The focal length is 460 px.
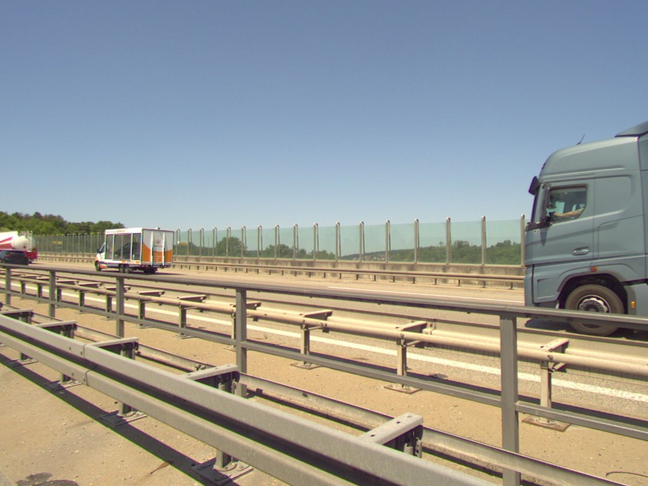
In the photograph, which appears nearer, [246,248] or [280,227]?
[280,227]

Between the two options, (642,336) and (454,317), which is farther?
(454,317)

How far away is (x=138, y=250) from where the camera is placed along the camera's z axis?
100 feet

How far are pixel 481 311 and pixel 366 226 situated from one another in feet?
54.5

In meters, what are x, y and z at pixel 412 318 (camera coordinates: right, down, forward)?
(2.12, 1.75, 11.13)

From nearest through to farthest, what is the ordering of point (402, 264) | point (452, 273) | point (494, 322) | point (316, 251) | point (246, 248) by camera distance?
1. point (494, 322)
2. point (452, 273)
3. point (402, 264)
4. point (316, 251)
5. point (246, 248)

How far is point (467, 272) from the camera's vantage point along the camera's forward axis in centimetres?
2425

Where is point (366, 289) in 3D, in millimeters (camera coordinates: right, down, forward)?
(2135, 2250, 23157)

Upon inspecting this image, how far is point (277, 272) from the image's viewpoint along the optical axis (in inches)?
1347

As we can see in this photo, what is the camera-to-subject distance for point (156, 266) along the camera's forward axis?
28793mm

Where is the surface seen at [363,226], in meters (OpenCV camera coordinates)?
(2.49, -0.98, 29.13)

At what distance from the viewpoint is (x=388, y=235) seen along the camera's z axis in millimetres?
27665

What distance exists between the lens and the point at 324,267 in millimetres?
31038

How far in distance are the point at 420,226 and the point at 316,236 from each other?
26.2 ft

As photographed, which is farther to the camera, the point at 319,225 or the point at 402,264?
the point at 319,225

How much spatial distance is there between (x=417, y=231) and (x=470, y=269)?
3.77 metres

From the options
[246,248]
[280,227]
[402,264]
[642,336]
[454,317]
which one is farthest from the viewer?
[246,248]

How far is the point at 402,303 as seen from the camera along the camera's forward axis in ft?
49.2

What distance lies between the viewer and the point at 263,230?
36127 mm

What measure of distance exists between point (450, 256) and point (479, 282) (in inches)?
82.4

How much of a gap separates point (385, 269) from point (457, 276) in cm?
537

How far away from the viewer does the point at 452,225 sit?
25195 mm

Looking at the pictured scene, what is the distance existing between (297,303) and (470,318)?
5.35 meters
